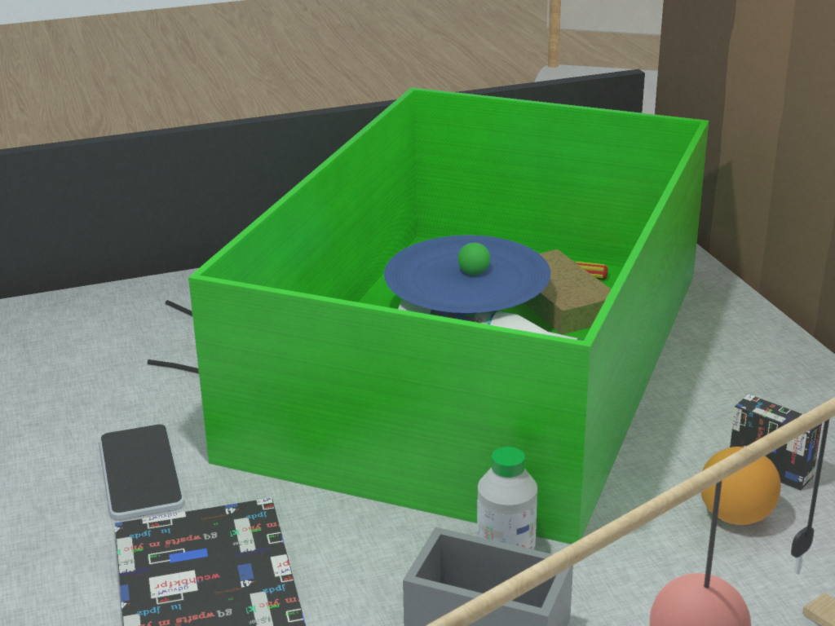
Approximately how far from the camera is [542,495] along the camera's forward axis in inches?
48.15

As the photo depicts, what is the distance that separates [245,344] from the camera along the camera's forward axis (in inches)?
50.01

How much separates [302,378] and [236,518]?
15.2cm

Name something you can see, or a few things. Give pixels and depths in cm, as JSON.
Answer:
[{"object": "box", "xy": [767, 420], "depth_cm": 130.0}, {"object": "bin", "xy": [480, 575], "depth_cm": 115.2}]

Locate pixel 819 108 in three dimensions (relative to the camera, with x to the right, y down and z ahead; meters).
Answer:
(0.473, -0.240, 1.523)

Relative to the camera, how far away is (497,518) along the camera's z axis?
117.5cm

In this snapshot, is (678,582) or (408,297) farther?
(408,297)

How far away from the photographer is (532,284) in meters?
1.547

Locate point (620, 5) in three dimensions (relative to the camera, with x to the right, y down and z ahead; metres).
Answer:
(0.510, -0.771, 3.241)

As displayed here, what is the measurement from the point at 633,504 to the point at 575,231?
0.549 m

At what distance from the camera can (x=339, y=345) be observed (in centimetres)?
122.8

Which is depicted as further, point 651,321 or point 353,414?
point 651,321

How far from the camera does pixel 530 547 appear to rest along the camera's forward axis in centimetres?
120.1

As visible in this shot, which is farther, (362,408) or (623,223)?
(623,223)

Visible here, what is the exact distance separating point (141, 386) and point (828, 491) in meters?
0.766

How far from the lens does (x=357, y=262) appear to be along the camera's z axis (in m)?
1.646

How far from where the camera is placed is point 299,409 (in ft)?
4.210

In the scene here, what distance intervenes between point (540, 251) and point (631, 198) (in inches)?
6.10
